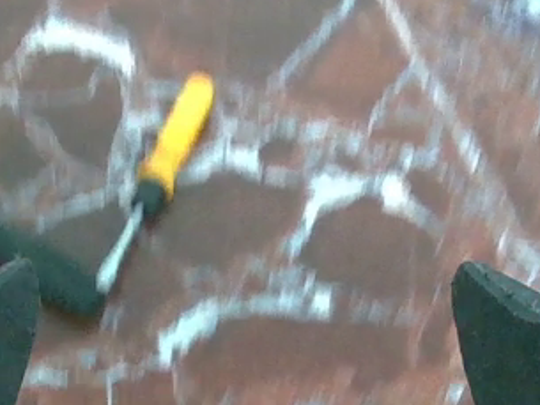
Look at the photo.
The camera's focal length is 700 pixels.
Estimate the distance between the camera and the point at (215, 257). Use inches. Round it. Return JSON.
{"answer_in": 13}

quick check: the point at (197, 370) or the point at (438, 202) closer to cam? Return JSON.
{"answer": "point at (197, 370)"}

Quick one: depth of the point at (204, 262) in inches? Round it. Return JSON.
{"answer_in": 13}

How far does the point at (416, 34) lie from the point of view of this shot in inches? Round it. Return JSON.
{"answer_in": 17}

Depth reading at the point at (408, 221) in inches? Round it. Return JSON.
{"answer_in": 14}

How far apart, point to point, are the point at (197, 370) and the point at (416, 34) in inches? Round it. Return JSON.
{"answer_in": 10}

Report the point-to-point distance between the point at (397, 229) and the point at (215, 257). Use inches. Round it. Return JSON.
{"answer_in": 4}

